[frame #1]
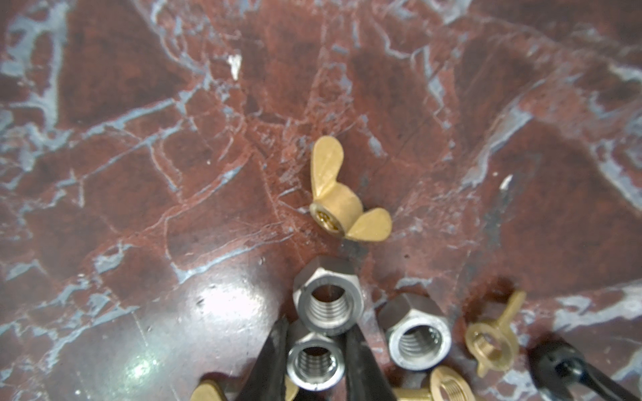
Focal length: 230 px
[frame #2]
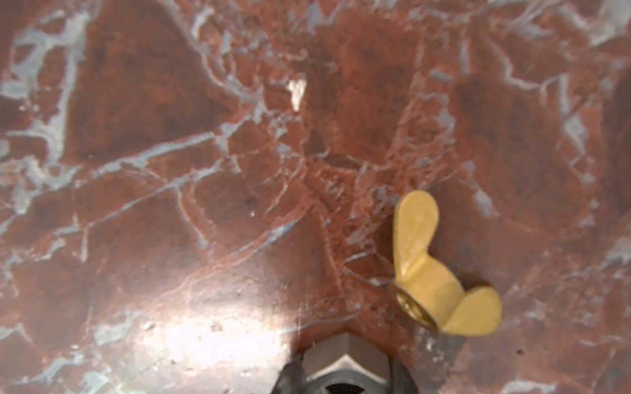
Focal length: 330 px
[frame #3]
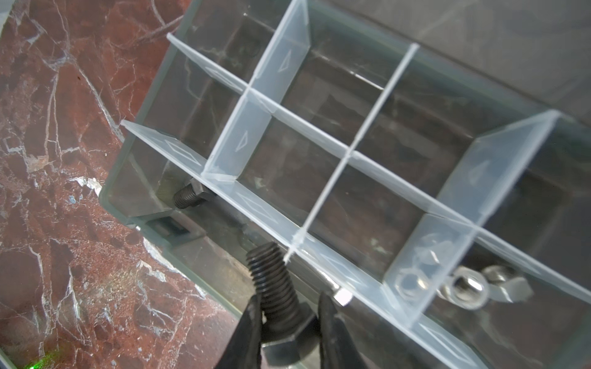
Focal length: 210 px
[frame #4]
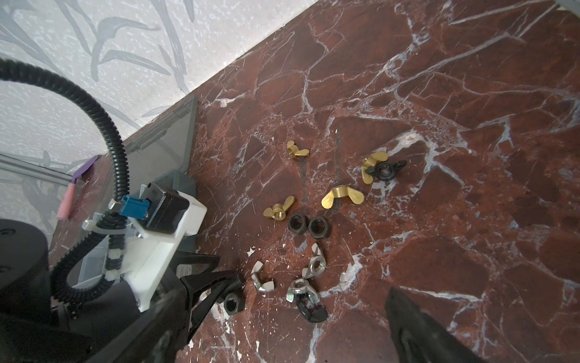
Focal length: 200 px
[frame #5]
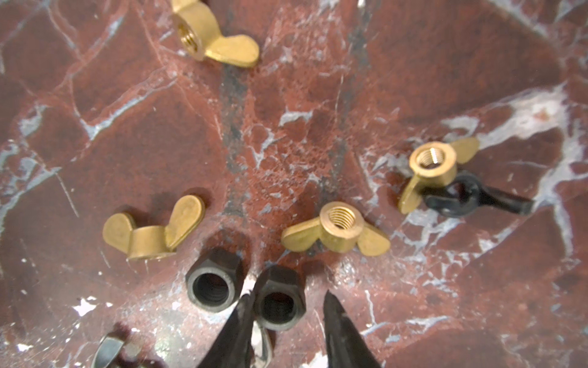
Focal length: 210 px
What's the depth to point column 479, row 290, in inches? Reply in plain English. Point column 479, row 290 sits 4.2 in from the camera.
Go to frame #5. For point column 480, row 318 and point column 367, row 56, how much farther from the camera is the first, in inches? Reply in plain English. From the camera, point column 480, row 318 is more distant than point column 367, row 56 by 0.9 in.
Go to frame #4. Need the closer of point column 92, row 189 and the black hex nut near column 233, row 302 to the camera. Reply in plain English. Of point column 92, row 189 and the black hex nut near column 233, row 302, the one in front from the camera's view is the black hex nut near column 233, row 302.
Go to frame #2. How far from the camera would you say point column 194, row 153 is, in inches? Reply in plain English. Point column 194, row 153 lies at roughly 3.4 in from the camera.
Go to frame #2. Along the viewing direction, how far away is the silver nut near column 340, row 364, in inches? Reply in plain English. From where the picture was taken, the silver nut near column 340, row 364 is about 3.4 in away.
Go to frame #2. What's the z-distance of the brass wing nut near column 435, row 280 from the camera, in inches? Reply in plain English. The brass wing nut near column 435, row 280 is at a depth of 2.9 in.
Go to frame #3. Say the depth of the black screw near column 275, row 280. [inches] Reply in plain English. The z-distance from the camera to the black screw near column 275, row 280 is 3.3 in.
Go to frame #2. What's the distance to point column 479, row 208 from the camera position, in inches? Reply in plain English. The camera is separated from point column 479, row 208 by 3.2 in.
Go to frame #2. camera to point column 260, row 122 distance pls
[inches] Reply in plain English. Along the camera's viewing axis, point column 260, row 122 is 3.2 in out.
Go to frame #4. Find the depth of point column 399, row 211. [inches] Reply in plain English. The depth at point column 399, row 211 is 8.5 in.
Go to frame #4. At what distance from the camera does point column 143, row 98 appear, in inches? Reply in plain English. Along the camera's viewing axis, point column 143, row 98 is 21.4 in out.
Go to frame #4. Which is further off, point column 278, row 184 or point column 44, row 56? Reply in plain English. Between point column 278, row 184 and point column 44, row 56, the greater distance from the camera belongs to point column 44, row 56.
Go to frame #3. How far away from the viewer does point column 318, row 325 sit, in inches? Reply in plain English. Measured from the camera, point column 318, row 325 is 2.9 in away.
